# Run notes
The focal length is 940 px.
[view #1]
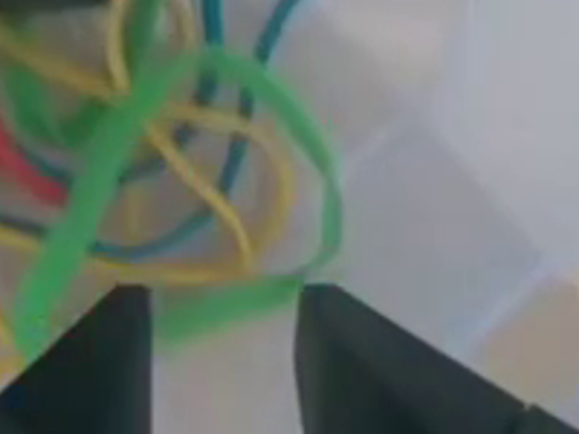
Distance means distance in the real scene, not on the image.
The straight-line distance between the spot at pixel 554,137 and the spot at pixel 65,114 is 3.8 inches.
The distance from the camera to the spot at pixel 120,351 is 3.3 inches.
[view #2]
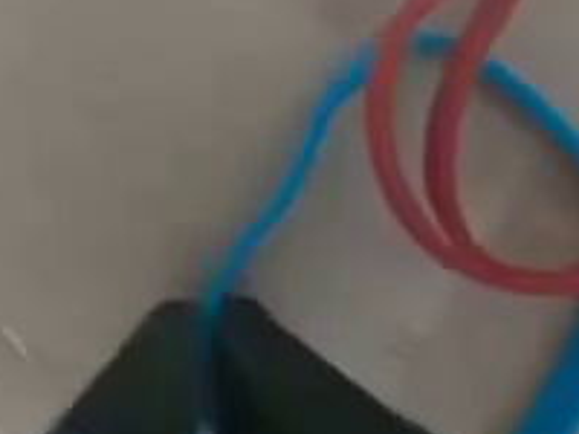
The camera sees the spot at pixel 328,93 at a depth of 3.6 inches.
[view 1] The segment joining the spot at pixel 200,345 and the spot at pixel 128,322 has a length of 3.4 inches.
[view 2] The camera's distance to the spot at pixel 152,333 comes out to 3.5 inches.
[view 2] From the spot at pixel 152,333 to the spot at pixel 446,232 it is 1.3 inches.
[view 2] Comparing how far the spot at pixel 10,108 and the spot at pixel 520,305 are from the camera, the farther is the spot at pixel 520,305.
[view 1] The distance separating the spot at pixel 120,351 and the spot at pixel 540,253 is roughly 5.1 inches.
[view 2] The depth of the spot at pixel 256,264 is 3.8 inches.
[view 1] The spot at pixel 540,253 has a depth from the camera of 7.8 inches.
